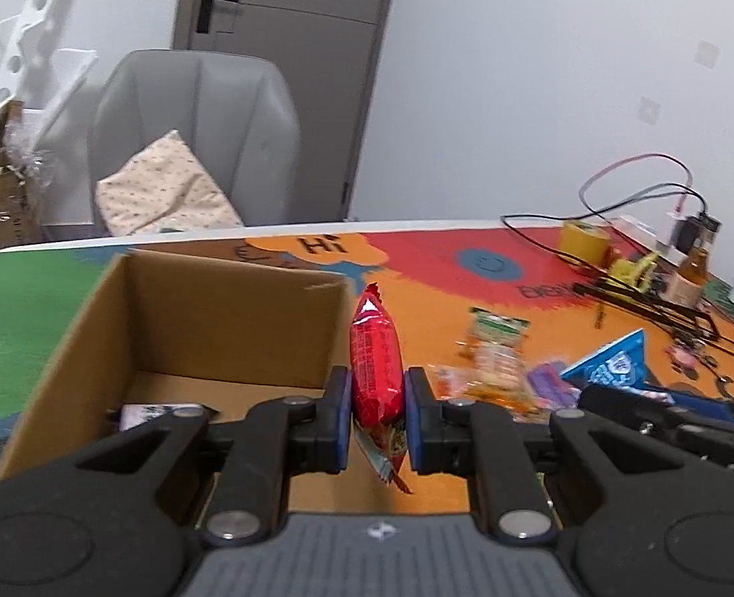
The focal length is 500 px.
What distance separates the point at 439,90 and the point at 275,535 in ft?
5.826

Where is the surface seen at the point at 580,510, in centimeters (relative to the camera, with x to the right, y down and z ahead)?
(3.6, 3.7, 7.5)

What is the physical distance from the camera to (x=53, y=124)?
138.0 cm

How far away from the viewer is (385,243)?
64.2cm

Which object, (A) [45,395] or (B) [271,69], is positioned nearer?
(A) [45,395]

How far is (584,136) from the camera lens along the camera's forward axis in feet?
3.685

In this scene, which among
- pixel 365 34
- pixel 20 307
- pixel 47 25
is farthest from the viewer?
pixel 365 34

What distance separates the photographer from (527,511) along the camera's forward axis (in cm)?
6.4

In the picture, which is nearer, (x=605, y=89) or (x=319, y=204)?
(x=605, y=89)

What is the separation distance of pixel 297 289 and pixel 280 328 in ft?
0.106

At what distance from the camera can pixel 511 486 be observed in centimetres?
7.2

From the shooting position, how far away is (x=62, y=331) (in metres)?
0.363

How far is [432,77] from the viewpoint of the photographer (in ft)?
5.465

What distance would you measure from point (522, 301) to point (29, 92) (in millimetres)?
1786

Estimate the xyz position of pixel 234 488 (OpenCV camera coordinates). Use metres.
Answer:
(-0.021, 0.030, 0.071)

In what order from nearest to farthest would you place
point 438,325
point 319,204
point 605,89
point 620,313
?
point 438,325, point 620,313, point 605,89, point 319,204

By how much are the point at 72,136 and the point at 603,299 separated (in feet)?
6.087

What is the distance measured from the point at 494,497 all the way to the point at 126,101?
3.610 feet

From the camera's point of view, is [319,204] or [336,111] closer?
[336,111]

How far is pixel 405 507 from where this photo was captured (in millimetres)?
296

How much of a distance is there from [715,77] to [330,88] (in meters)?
1.573

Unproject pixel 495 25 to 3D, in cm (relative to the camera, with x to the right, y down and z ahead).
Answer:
(39.9, -84.4, 134.7)

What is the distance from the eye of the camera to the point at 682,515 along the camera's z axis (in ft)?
0.182
